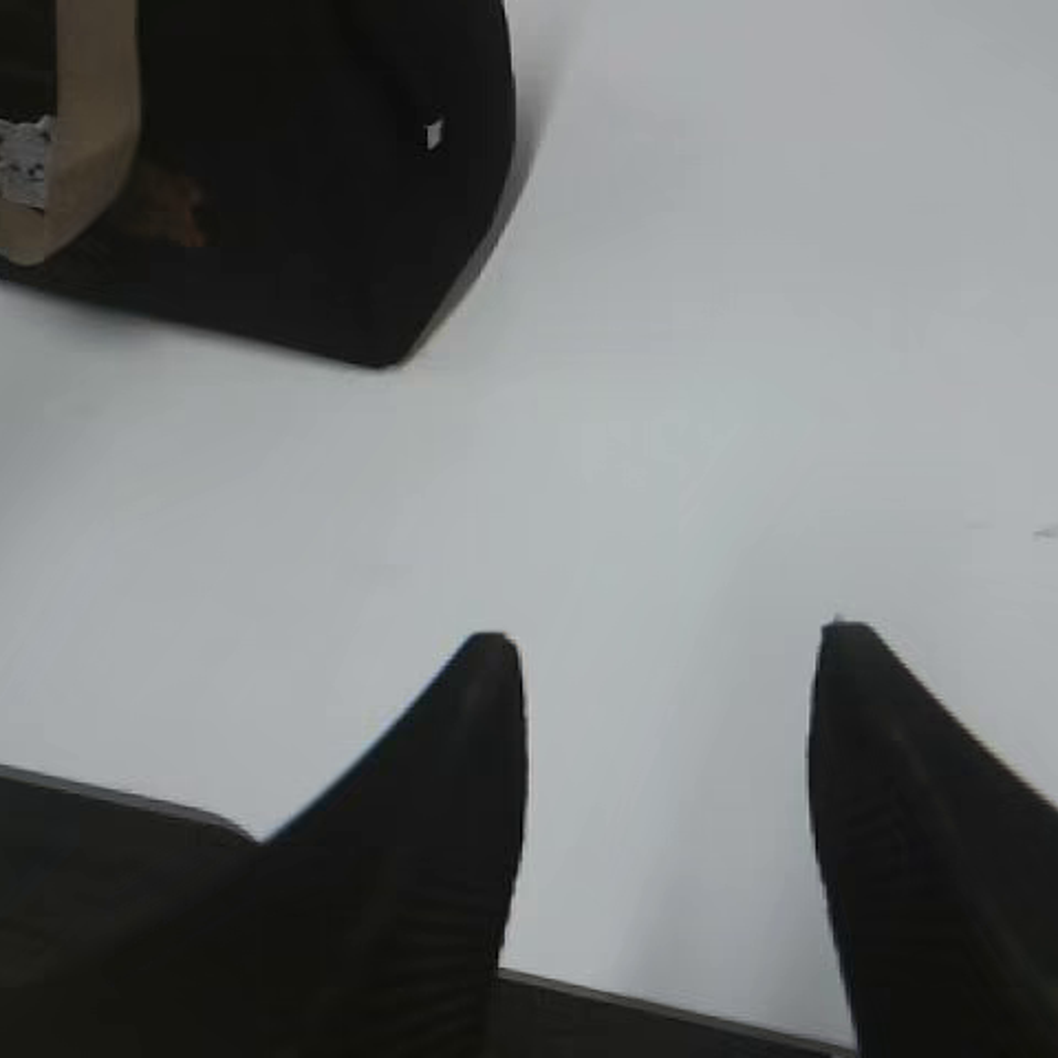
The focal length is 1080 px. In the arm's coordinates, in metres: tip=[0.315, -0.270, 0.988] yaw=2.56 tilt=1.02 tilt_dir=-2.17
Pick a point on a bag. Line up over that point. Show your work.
Bag: at (305, 155)
Where the gripper would land: (646, 1013)
Error right in the image ≈ -0.104 m
Error up in the image ≈ 0.228 m
Image right, in the arm's axes = (cos(yaw), sin(yaw)) = (cos(2.56), sin(2.56)) = (-0.836, 0.549)
Image up, in the arm's axes = (-sin(yaw), cos(yaw)) = (-0.549, -0.836)
Move = error right × image right + error up × image up = -0.104 × (-0.836, 0.549) + 0.228 × (-0.549, -0.836) = (-0.038, -0.248) m
Target = tip + move = (0.315, -0.270) + (-0.038, -0.248) = (0.277, -0.518) m
Distance to move = √((-0.038)² + (-0.248)²) = 0.251 m
Already lined up (within 0.02 m)? 0.251 ≥ 0.02, so no
